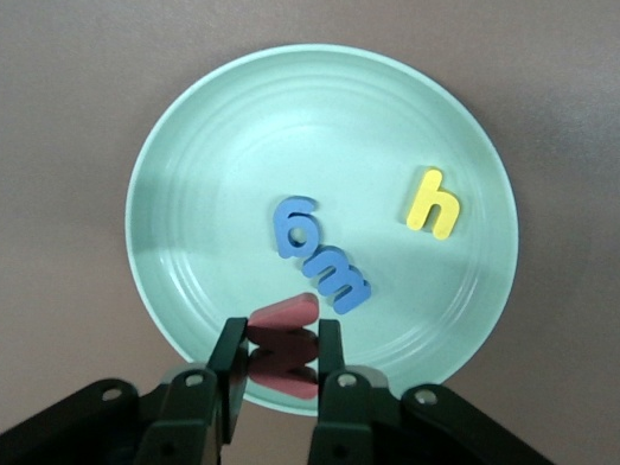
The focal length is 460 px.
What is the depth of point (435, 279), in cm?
25.1
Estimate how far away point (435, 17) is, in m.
0.226
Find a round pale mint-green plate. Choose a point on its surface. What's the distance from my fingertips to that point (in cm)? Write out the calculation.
Where the fingertips would meet: pixel (281, 359), depth ≈ 16.4 cm
Round pale mint-green plate: pixel (339, 126), depth ≈ 23.9 cm
Ahead = object depth − fingertip depth = 23.9 − 16.4 = 7.5 cm
Right of the fingertips ≈ 2.5 cm
Down from the fingertips ≈ -9.3 cm
Total distance = √(ahead² + right² + down²) = √(7.5² + 2.5² + (-9.3)²) = 12.2 cm
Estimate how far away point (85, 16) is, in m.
0.245
